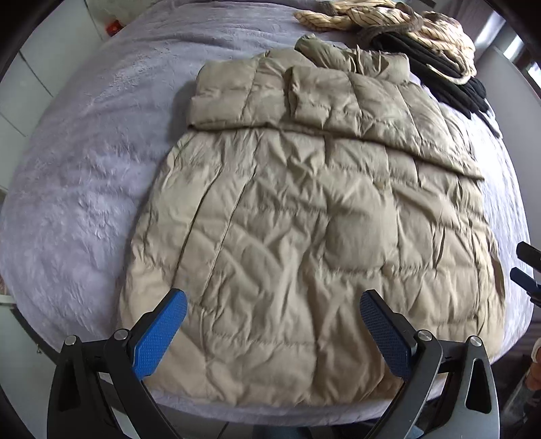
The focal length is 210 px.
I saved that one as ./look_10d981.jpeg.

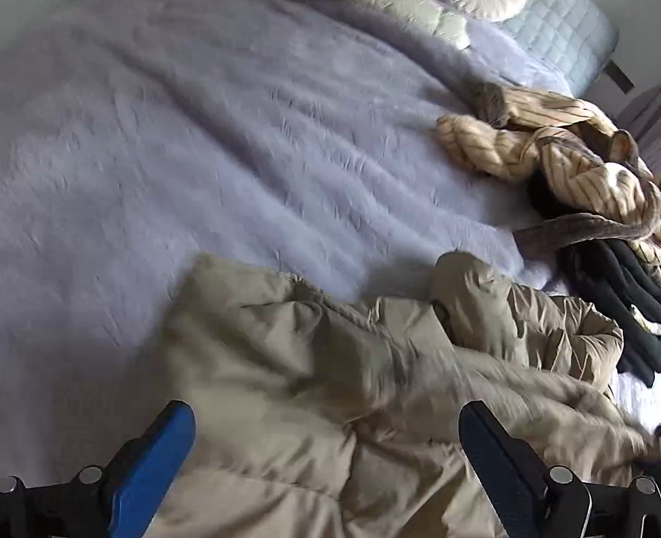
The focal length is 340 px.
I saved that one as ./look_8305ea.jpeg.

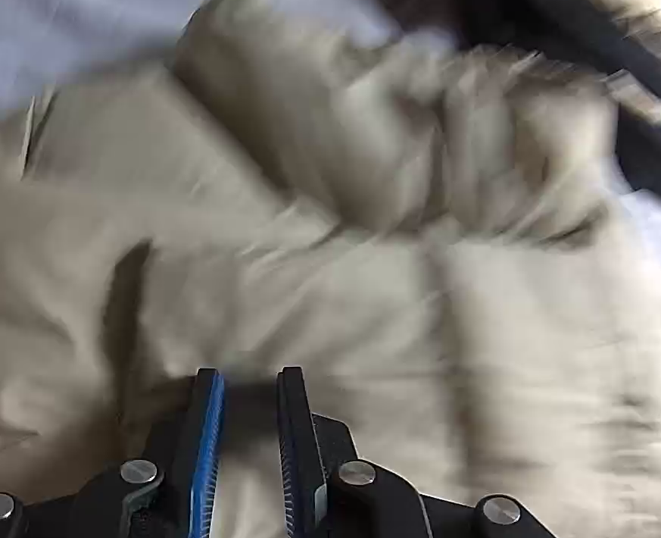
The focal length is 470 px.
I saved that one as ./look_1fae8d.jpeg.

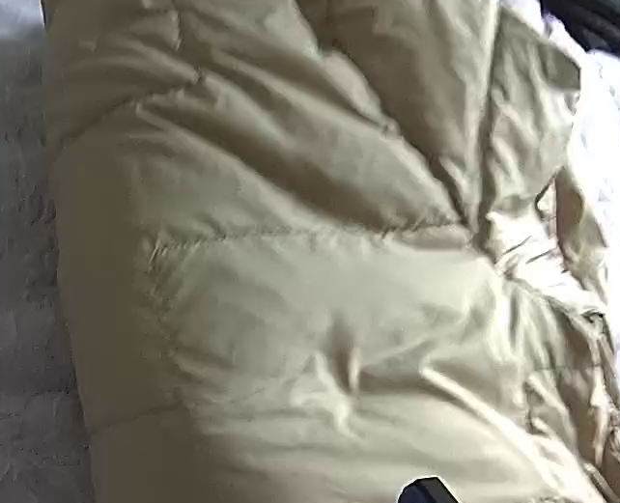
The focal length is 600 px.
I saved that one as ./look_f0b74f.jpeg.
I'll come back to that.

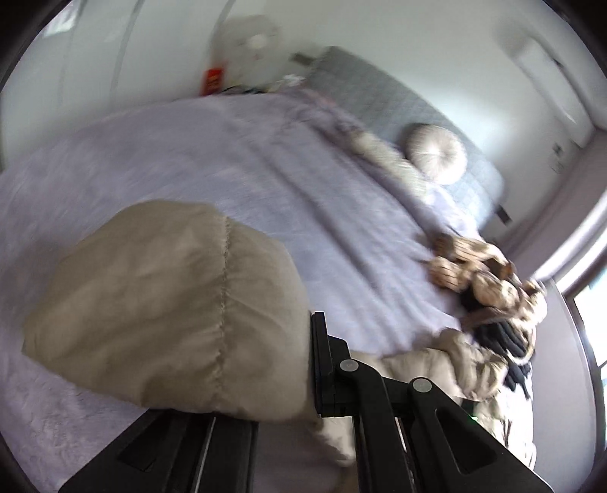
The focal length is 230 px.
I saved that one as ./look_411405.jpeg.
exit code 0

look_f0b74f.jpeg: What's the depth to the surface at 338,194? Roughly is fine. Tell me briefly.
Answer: Estimated at 25cm.
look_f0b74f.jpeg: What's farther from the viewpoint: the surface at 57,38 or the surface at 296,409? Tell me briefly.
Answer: The surface at 57,38, I'd say.
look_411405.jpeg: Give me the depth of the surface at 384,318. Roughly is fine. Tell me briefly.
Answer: About 39cm from the camera.
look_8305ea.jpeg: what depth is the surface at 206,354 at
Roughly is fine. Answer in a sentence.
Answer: The camera is 20cm from the surface at 206,354.
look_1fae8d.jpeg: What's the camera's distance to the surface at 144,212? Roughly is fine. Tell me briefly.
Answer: Approximately 15cm.
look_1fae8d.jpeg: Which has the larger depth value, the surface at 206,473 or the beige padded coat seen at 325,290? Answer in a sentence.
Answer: The beige padded coat seen at 325,290 lies farther out.
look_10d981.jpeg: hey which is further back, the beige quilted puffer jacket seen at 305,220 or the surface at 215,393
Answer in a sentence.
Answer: The more distant is the beige quilted puffer jacket seen at 305,220.
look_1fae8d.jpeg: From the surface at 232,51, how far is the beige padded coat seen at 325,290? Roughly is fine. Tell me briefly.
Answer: 11cm or so.
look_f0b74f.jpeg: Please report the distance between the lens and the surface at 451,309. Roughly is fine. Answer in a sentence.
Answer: It's about 25cm away.
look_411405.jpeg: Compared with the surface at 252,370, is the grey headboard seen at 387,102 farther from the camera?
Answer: yes
